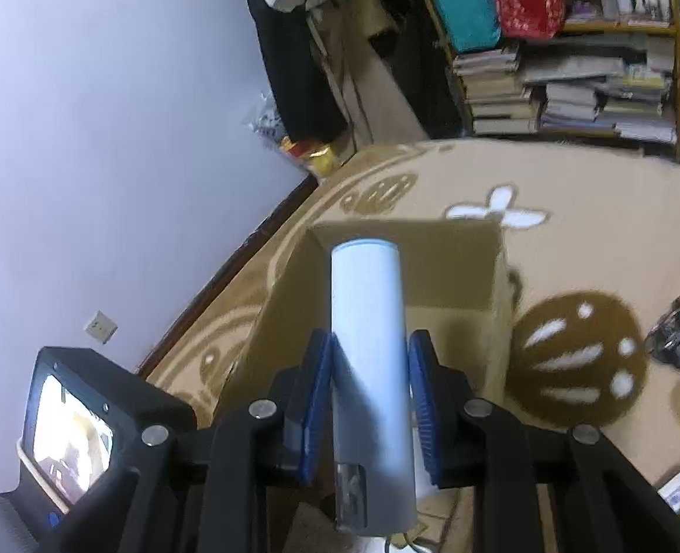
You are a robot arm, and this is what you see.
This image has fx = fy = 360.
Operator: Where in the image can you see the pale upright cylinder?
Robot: 370,345
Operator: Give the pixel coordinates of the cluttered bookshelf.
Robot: 575,82
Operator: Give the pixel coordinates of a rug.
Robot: 634,222
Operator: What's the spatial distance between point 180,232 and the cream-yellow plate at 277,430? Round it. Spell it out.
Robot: not found
